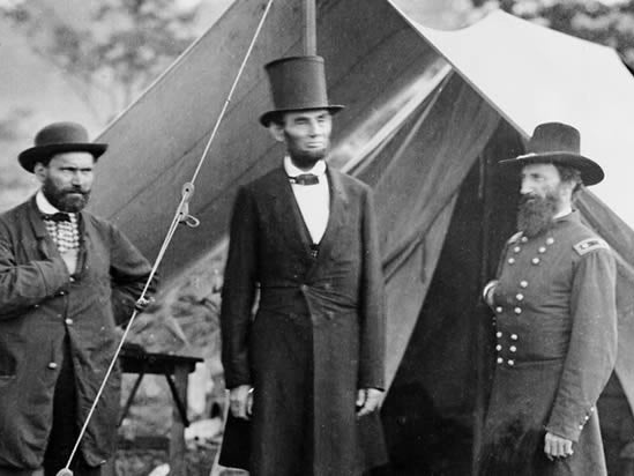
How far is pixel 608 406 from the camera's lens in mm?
4784

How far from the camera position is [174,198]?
16.0ft

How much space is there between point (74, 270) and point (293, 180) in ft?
2.99

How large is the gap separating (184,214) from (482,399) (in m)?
1.65

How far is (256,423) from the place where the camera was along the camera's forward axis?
402cm

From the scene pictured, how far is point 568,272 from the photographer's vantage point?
417 centimetres

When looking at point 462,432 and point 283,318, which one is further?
point 462,432

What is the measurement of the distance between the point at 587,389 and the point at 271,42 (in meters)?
1.94

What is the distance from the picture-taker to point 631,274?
15.1 feet

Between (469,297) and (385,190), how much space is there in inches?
25.6

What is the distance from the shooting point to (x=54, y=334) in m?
4.18

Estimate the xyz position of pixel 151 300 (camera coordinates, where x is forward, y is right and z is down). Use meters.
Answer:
(4.59, -0.68, 0.26)

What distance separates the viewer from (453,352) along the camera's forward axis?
522cm

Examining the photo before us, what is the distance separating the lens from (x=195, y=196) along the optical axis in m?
4.86

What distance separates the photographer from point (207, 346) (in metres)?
5.26

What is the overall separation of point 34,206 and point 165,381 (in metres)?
1.67

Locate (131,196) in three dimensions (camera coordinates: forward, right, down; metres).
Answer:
(4.88, -0.81, -0.18)

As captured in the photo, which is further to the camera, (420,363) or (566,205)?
(420,363)

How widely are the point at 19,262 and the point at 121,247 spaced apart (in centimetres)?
45

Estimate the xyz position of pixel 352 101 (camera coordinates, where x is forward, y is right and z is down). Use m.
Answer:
(5.07, 0.16, -0.62)
